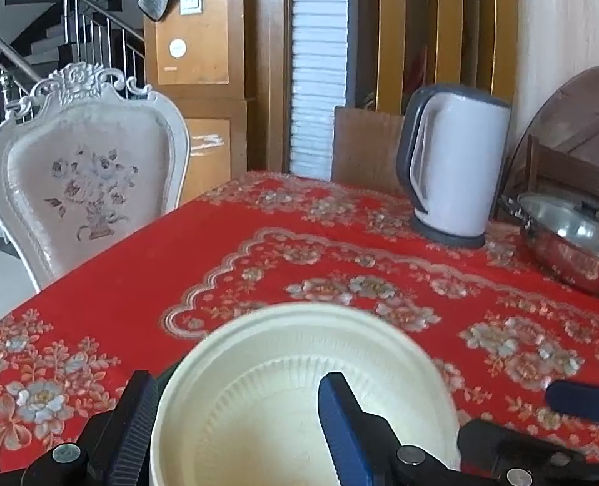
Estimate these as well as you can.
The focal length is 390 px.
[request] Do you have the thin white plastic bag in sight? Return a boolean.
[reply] false
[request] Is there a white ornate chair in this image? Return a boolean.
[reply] true
